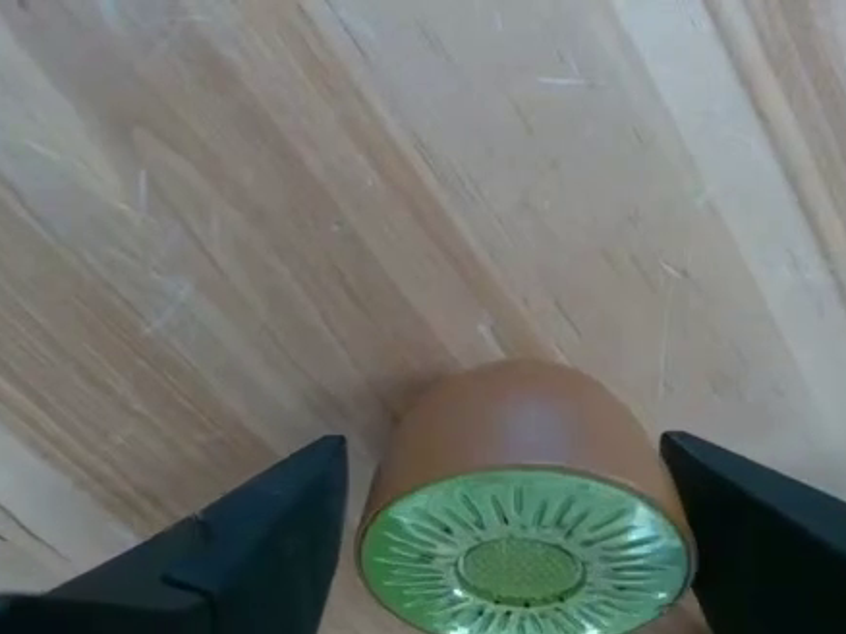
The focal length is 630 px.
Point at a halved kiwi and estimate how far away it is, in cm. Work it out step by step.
Position in the image: (526, 559)
Opposite edges: (362, 558), (688, 558)
Span in the image = 688 - 362 = 326 px
Real span ≈ 4.6 cm
Depth = focal length · real span / span in the image = 630 · 4.6 / 326 = 8.9 cm
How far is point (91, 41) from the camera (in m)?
0.09
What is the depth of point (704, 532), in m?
0.09
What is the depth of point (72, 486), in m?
0.11
